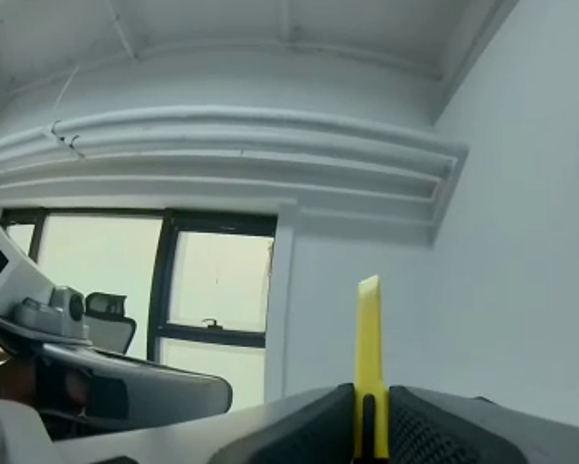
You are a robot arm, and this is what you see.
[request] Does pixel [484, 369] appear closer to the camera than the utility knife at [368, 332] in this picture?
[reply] No.
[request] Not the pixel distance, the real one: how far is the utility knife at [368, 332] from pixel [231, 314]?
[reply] 2.0 metres.
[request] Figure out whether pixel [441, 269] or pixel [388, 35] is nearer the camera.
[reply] Pixel [441, 269].
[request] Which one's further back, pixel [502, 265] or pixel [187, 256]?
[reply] Pixel [187, 256].
